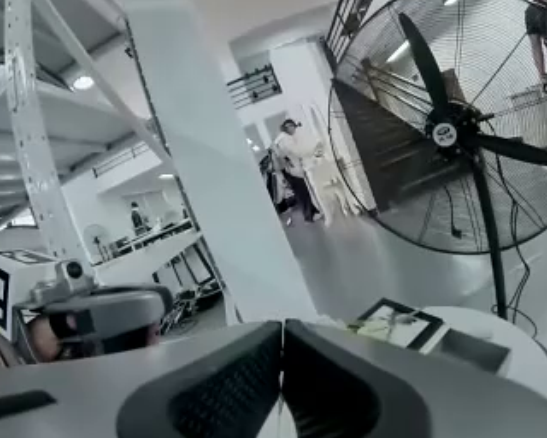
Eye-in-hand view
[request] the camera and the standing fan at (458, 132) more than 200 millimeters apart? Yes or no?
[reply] Yes.
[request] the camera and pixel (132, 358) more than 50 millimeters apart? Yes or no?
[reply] Yes.
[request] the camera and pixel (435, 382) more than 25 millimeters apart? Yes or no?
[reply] Yes.
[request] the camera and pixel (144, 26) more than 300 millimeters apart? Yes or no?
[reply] Yes.
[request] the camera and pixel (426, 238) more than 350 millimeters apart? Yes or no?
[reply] Yes.
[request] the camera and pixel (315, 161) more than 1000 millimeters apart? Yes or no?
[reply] Yes.
